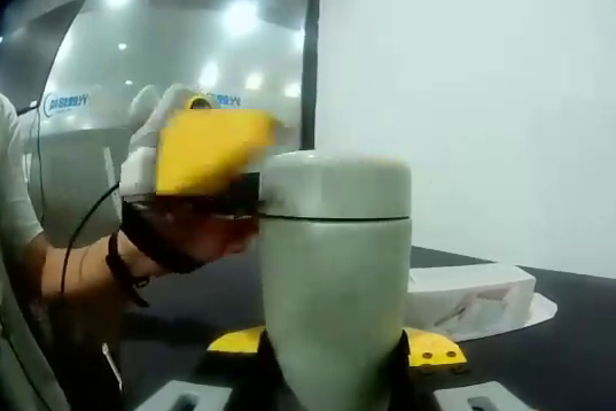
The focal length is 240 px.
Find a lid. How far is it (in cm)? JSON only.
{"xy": [305, 184], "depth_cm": 6.8}
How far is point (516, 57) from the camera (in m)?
0.372
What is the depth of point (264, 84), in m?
0.862
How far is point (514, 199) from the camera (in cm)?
45.3
